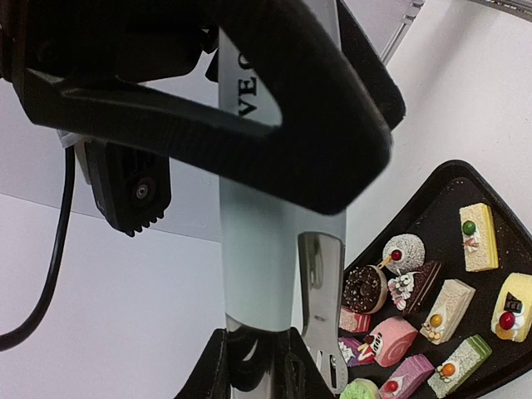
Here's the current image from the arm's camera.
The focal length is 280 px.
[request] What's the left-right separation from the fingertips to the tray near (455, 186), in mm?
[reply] right 234 mm
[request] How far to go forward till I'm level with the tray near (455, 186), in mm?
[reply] 198 mm
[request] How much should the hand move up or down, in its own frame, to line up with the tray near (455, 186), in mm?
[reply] down 24 mm
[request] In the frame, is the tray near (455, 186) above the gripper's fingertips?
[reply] yes
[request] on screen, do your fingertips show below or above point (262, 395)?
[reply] above
